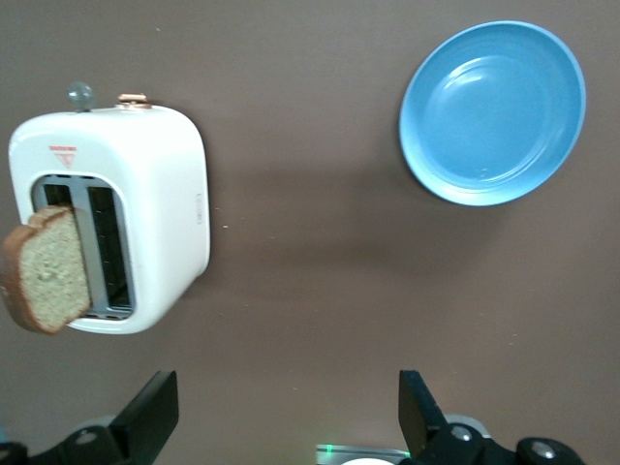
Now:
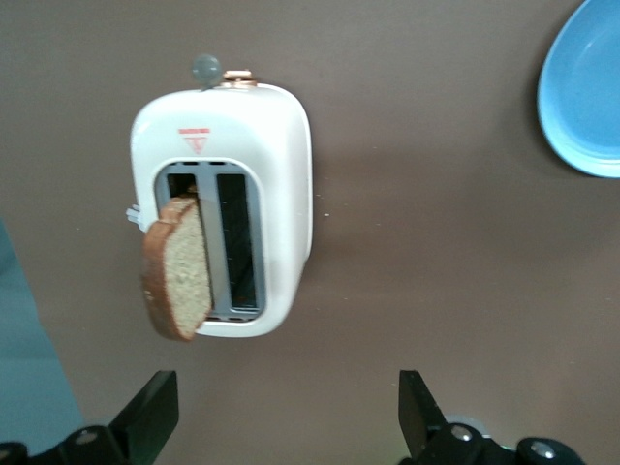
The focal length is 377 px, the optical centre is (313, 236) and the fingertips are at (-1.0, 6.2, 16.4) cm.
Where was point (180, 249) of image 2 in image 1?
[44, 251]
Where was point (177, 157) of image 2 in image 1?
[50, 170]
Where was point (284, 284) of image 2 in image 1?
[152, 286]
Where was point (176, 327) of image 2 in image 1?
[35, 320]
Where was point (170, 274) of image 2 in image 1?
[29, 273]
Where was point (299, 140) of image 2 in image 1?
[183, 159]
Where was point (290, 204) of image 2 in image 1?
[156, 216]
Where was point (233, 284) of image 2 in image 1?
[113, 285]
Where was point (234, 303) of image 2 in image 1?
[112, 303]
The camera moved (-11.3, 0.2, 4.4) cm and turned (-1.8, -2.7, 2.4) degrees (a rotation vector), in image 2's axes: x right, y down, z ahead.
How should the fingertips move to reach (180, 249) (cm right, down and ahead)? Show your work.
Match in image 1: (44, 251)
Lens distortion: small
With the camera's turn undone = (44, 251) rotated by (1.8, 2.7, -2.4) degrees = (71, 249)
Shift in x = 71 - 180 = -109 px
Pixels from centre = 71 - 313 = -242 px
Depth = (focal length * move right - pixels from centre * move ahead) / shift = (377 * (-11.3) - (-242) * 4.4) / (-109) = (-4260.1 - (-1064.8)) / (-109) = -3195.3 / (-109) = 29.3 cm
Right of the camera = (x - centre x) * depth / focal length = (180 - 313) * 29.3 / 377 = -10.3 cm
Down from the camera = (y - centre y) * depth / focal length = (249 - 236) * 29.3 / 377 = 1.0 cm
Offset = (right, down, depth) - fingertips = (-10.3, 1.0, 29.3) - (-1.0, 6.2, 16.4) = (-9.3, -5.2, 12.9) cm
Between the fingers? no
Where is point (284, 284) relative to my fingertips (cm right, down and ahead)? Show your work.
Match in image 1: (152, 286)
Lens distortion: small
With the camera's turn undone = (152, 286) rotated by (1.8, 2.7, -2.4) degrees = (175, 279)
Shift in x = 175 - 284 = -109 px
Pixels from centre = 175 - 313 = -138 px
Depth = (focal length * move right - pixels from centre * move ahead) / shift = (377 * (-11.3) - (-138) * 4.4) / (-109) = (-4260.1 - (-607.2)) / (-109) = -3652.9 / (-109) = 33.5 cm
Right of the camera = (x - centre x) * depth / focal length = (284 - 313) * 33.5 / 377 = -2.6 cm
Down from the camera = (y - centre y) * depth / focal length = (284 - 236) * 33.5 / 377 = 4.3 cm
Offset = (right, down, depth) - fingertips = (-2.6, 4.3, 33.5) - (-1.0, 6.2, 16.4) = (-1.6, -1.9, 17.1) cm
Between the fingers? no
